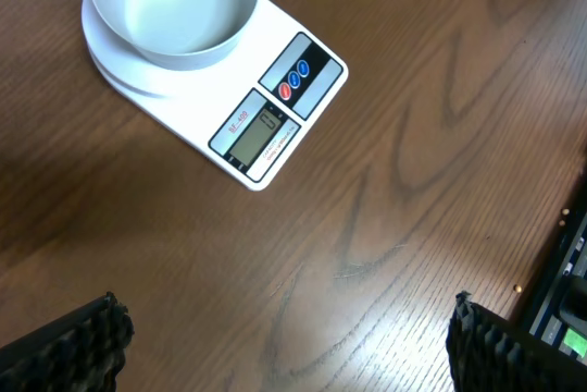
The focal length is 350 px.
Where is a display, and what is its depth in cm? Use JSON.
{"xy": [259, 132], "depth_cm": 31.1}
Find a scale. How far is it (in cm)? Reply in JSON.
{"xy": [241, 107], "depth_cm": 30.9}
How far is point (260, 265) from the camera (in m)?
0.312
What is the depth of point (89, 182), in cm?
30.0
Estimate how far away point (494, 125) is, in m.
0.372
